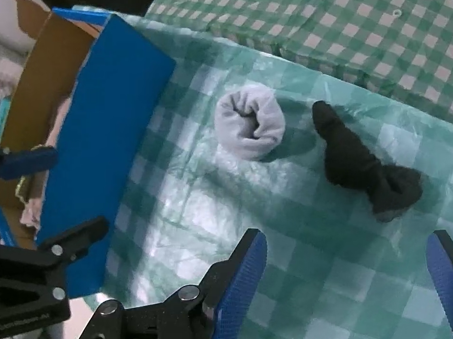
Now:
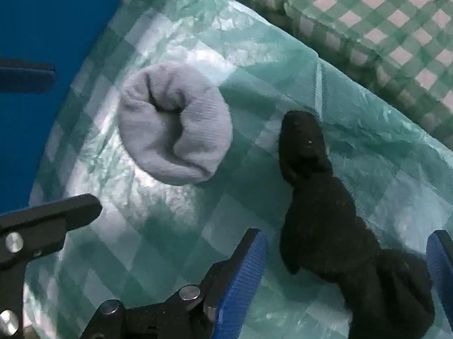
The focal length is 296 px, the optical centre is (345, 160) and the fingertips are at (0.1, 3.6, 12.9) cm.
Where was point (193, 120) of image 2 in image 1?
[265, 113]
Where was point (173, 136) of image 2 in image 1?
[253, 127]
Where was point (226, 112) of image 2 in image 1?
[280, 110]
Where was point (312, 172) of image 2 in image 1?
[333, 127]
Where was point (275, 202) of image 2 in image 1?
[317, 158]
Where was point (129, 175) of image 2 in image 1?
[213, 170]
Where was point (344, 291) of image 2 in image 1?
[368, 192]
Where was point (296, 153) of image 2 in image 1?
[324, 120]
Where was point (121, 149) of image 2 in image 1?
[206, 154]
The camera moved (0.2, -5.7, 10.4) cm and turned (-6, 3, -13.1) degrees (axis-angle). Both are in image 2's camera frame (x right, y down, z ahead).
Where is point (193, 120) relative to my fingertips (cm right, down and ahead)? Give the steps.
In image 1: (265, 113)
Lens distortion: too large to triangulate
Depth ≈ 11.0 cm
Right of the camera ≈ -6.3 cm
Down from the camera ≈ -1.6 cm
From the fingertips = (right, down, depth) − fingertips = (-6.3, -1.6, 11.0) − (0.1, 3.6, 12.9) = (-6.4, -5.2, -1.9) cm
Between the fingers? no
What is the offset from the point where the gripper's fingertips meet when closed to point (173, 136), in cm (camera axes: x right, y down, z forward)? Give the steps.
In image 1: (253, 127)
Lens distortion: too large to triangulate
Depth ≈ 11.8 cm
Right of the camera ≈ -7.8 cm
Down from the camera ≈ -1.1 cm
From the fingertips = (right, down, depth) − fingertips = (-7.8, -1.1, 11.8) − (0.1, 3.6, 12.9) = (-7.9, -4.7, -1.1) cm
Between the fingers? no
